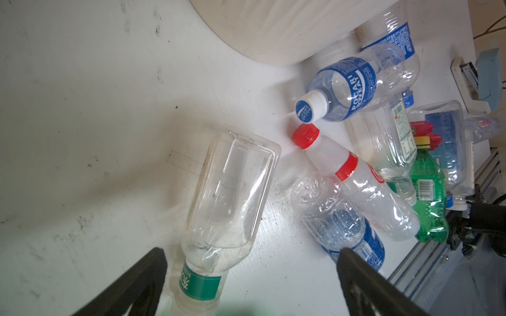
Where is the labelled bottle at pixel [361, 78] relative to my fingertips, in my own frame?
11.7 cm to the right, 7.4 cm up and 14.3 cm forward
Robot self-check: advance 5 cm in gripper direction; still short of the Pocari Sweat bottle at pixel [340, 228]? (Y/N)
Y
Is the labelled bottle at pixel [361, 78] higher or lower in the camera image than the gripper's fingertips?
higher
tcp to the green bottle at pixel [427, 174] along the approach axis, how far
17.3 cm
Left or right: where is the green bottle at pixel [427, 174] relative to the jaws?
right
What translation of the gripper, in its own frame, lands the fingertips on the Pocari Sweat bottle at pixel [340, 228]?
9.2 cm to the right, 5.8 cm down and 7.2 cm forward
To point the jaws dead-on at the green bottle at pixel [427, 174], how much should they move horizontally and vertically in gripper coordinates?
27.6 cm to the right and 6.0 cm down
